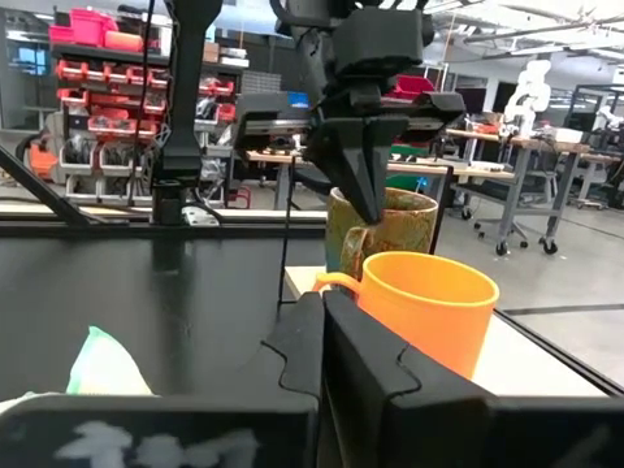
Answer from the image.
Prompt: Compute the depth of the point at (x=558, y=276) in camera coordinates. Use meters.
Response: Roughly 3.13 metres

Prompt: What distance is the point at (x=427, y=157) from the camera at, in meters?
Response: Roughly 3.04 metres

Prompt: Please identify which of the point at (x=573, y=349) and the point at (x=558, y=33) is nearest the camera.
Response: The point at (x=573, y=349)

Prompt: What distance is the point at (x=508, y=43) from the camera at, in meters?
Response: Roughly 5.01 metres

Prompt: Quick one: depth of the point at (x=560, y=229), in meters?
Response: Roughly 4.44 metres

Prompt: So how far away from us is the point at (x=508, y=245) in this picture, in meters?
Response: Roughly 3.70 metres

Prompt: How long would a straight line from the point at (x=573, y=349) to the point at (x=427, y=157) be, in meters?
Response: Roughly 1.49 metres

